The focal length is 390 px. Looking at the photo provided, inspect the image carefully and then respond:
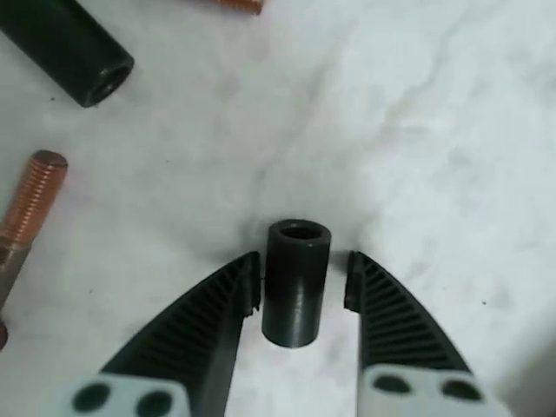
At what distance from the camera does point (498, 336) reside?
129 millimetres

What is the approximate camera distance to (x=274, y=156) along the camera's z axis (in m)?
0.110

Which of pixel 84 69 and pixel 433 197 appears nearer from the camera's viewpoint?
pixel 84 69

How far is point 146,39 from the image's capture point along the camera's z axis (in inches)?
3.95

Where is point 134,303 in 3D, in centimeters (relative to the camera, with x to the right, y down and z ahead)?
(-4.8, 3.0, 12.5)

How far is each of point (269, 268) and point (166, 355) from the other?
0.128ft

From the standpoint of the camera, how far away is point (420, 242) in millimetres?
118

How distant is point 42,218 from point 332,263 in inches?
3.39

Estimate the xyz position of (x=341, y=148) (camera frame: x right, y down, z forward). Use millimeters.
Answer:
(15, -17, 109)

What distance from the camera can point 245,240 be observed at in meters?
0.118

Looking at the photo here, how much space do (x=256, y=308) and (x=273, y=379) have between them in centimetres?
3.1

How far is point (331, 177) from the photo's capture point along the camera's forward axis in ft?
0.366

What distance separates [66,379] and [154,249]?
0.060 meters

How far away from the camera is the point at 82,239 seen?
0.387 ft

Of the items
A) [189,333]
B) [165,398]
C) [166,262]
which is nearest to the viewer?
[165,398]

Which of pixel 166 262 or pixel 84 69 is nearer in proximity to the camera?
pixel 84 69

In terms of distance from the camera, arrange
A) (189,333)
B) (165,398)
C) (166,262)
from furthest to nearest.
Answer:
1. (166,262)
2. (189,333)
3. (165,398)

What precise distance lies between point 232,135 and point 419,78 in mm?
52

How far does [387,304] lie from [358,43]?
6.7 centimetres

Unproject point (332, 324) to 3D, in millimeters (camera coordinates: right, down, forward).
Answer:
(15, 38, 127)

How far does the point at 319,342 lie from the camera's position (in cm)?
13.0

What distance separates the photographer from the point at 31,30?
3.38 inches

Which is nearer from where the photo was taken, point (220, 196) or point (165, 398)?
point (165, 398)
